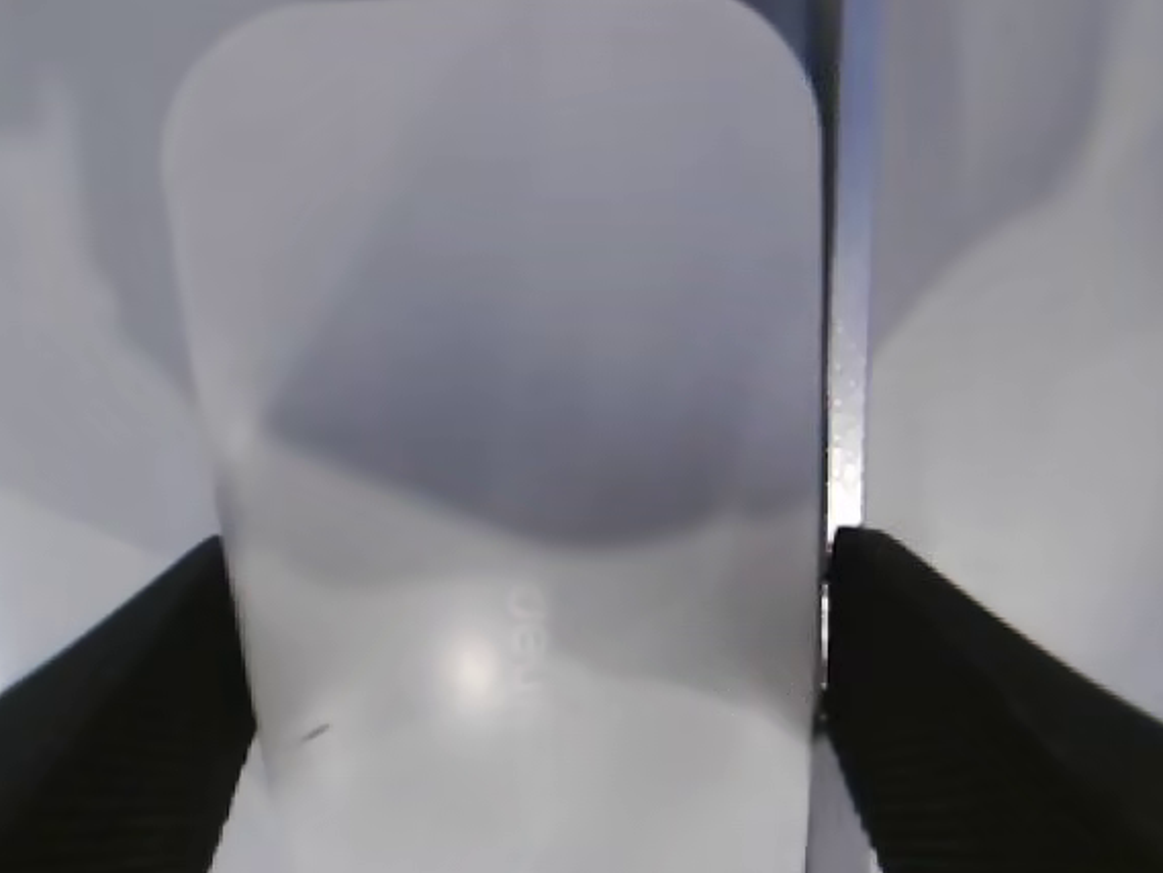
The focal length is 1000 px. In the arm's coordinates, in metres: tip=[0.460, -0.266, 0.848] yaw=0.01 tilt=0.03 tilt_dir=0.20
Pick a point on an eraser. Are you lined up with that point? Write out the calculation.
Eraser: at (507, 444)
Where the gripper would land: (540, 594)
Gap right in the image ≈ -0.004 m
Gap up in the image ≈ 0.026 m
Image right, in the arm's axes = (cos(yaw), sin(yaw)) = (cos(0.01), sin(0.01)) = (1.000, 0.010)
Image up, in the arm's axes = (-sin(yaw), cos(yaw)) = (-0.010, 1.000)
Move = gap right × image right + gap up × image up = -0.004 × (1.000, 0.010) + 0.026 × (-0.010, 1.000) = (-0.004, 0.026) m
Target = tip + move = (0.460, -0.266) + (-0.004, 0.026) = (0.456, -0.240) m
Distance to move = √((-0.004)² + 0.026²) = 0.026 m
Lined up (within 0.02 m)? 0.026 ≥ 0.02, so no
